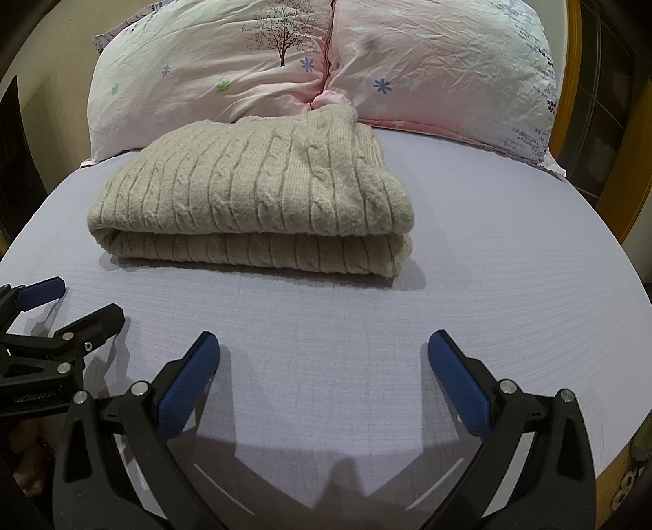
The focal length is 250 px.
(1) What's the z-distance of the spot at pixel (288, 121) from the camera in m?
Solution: About 0.177 m.
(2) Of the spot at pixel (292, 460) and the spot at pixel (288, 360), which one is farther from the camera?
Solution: The spot at pixel (288, 360), I'd say.
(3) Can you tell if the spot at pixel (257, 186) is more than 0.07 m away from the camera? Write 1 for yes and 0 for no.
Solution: 1
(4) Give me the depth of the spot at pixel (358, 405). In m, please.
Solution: It's roughly 0.108 m from the lens.
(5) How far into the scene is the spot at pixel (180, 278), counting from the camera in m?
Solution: About 0.152 m.
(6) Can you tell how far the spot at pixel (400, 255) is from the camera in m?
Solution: It's about 0.142 m away.
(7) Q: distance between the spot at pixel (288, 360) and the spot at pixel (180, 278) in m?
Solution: That's roughly 0.095 m.
